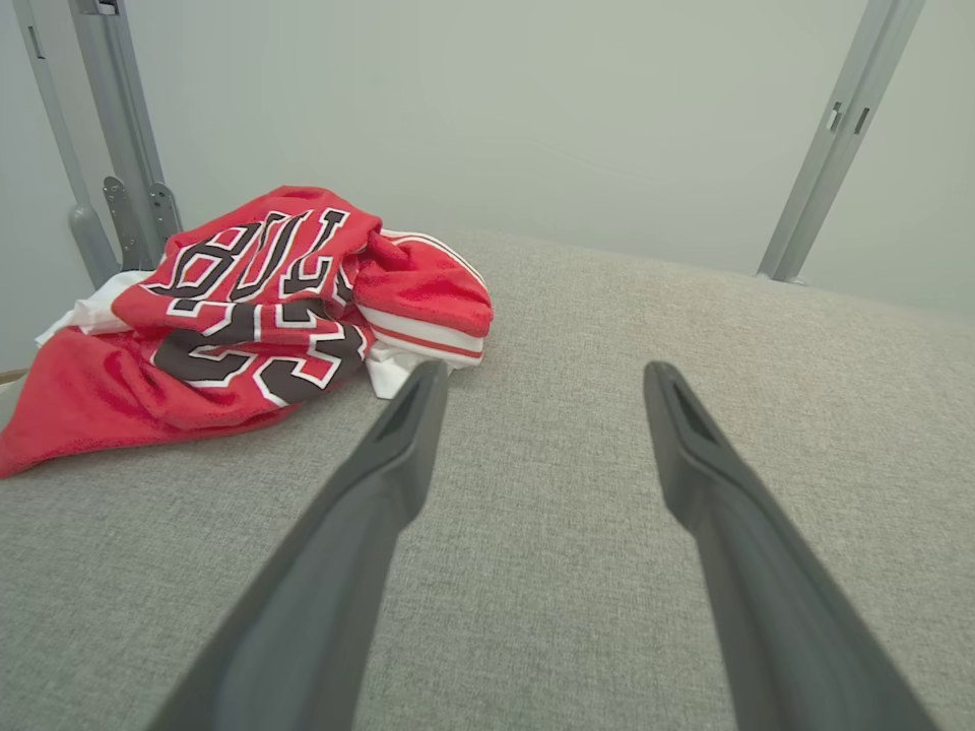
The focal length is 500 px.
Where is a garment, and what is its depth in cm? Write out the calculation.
Pixel: (256, 315)
Opposite edges: (34, 362), (465, 263)
Apparent size = √((465 − 34)² + (362 − 263)²) = 442 px
Actual size ≈ 19.5 cm
Distance from the camera = focal length × actual size / apparent size = 500 × 19.5 / 442 = 22.1 cm
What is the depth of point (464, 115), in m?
0.630
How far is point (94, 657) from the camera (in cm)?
14.4
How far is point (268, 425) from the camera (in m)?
0.218
